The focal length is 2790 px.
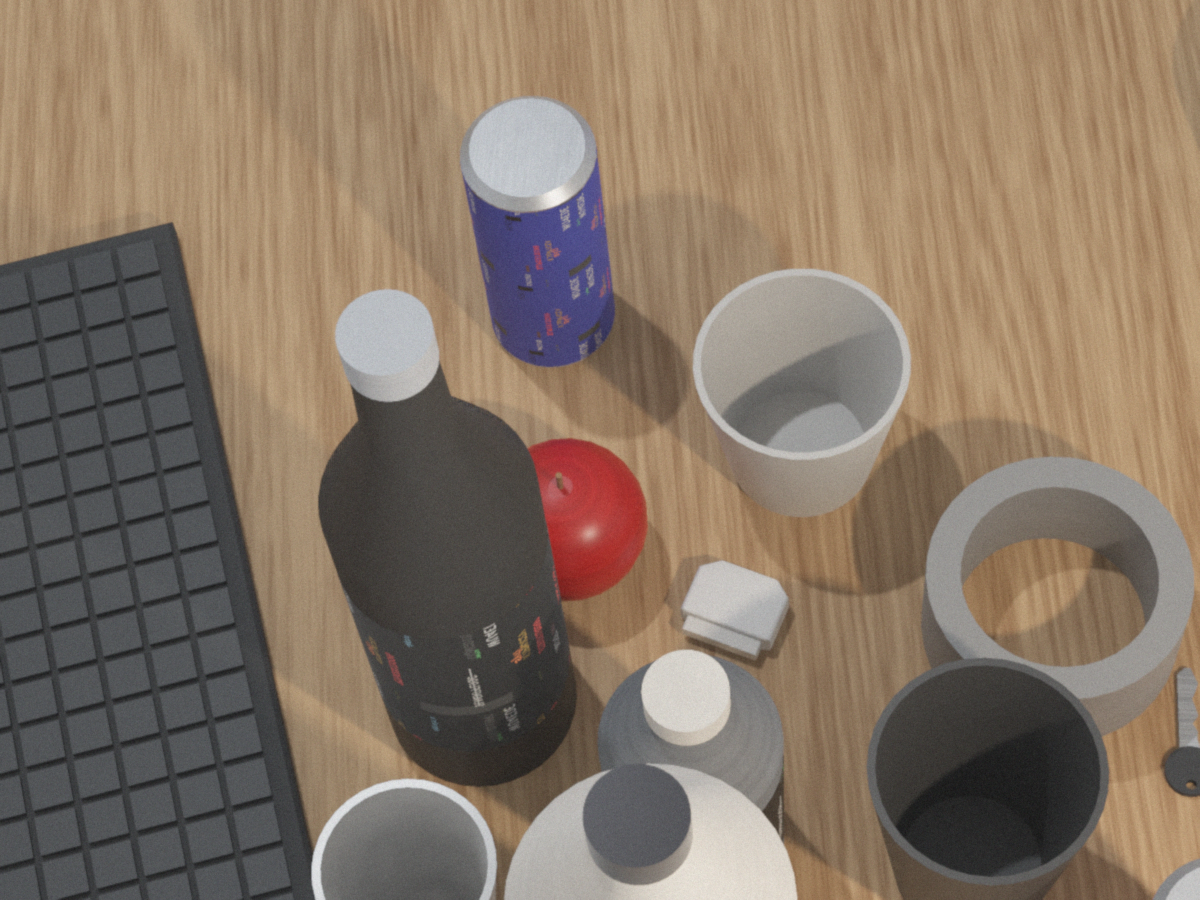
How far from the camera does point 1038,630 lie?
44.02 inches

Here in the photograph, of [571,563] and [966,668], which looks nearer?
[966,668]

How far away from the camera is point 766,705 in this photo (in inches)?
39.00

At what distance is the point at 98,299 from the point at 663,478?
0.26 m

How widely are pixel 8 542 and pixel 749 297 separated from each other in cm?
32.0

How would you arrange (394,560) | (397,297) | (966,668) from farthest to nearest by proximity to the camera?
(966,668) > (394,560) > (397,297)

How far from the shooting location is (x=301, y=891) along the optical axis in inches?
42.27

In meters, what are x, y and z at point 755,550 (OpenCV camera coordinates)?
(0.064, 0.041, 1.142)

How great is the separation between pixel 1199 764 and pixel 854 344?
0.704 feet

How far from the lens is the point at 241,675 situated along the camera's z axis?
1.11 metres

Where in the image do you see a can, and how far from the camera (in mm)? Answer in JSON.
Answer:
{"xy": [540, 229], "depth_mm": 1081}

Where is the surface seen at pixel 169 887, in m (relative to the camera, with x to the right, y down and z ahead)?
(-0.166, 0.168, 1.075)

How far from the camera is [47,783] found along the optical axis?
109.7 centimetres

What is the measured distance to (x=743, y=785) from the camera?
3.200ft

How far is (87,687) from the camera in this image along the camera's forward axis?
3.656 ft

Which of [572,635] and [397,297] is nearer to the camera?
[397,297]

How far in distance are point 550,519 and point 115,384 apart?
0.694ft

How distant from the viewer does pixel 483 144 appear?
42.48 inches
